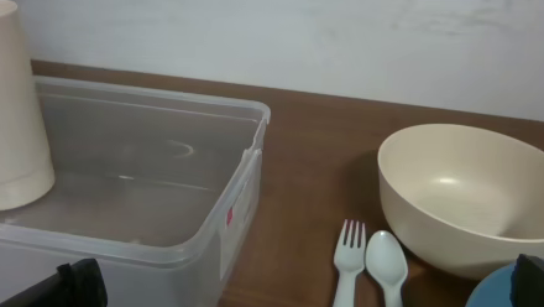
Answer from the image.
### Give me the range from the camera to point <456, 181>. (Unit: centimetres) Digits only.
40.6

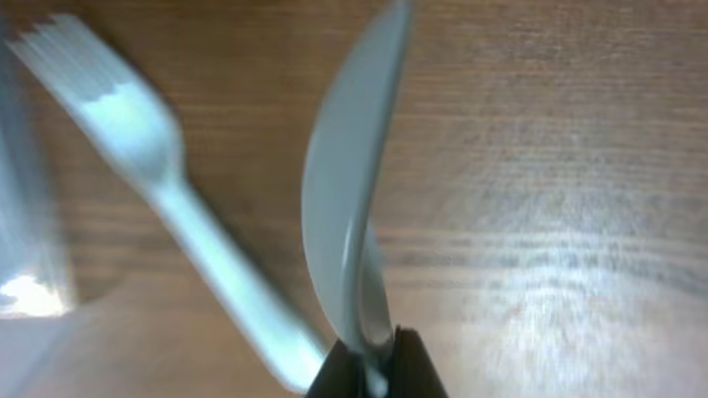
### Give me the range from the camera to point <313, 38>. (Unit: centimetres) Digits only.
14.7

